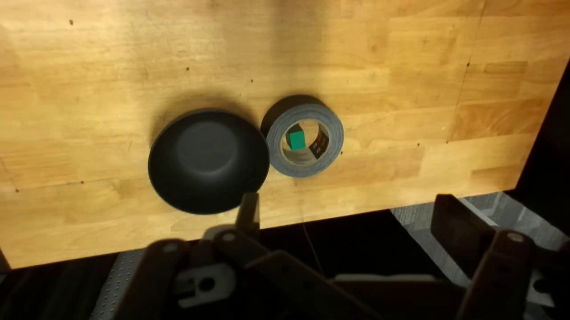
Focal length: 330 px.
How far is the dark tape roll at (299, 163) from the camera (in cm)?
53.8
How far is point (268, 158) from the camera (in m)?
0.486
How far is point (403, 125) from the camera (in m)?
0.600
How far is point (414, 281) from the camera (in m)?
0.095
